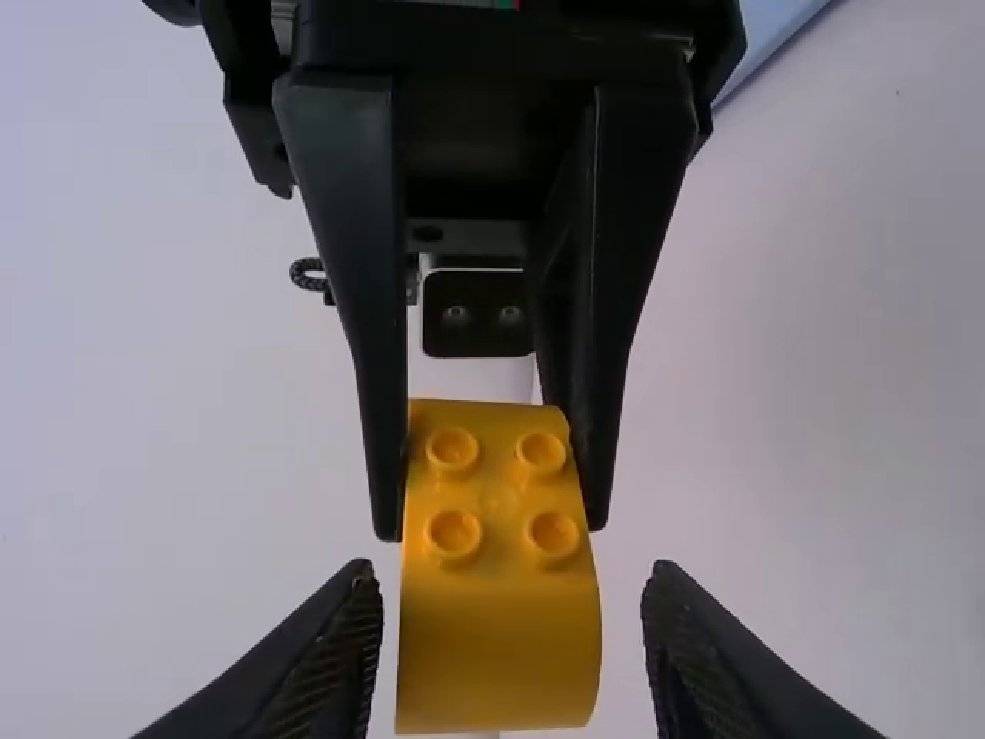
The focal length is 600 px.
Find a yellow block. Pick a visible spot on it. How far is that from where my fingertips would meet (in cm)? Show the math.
Where the fingertips would meet: at (508, 593), depth ~ 9.5 cm
Yellow block: at (500, 653), depth ~ 9.1 cm
Ahead = object depth - fingertip depth = 9.1 - 9.5 = -0.4 cm
Right of the fingertips ~ -0.1 cm
Down from the fingertips ~ 0.8 cm
Straight-line distance = sqrt(ahead**2 + right**2 + down**2) = sqrt((-0.4)**2 + (-0.1)**2 + 0.8**2) = 0.9 cm
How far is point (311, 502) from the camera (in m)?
0.472
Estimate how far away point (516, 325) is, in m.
0.203
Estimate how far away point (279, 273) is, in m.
0.532
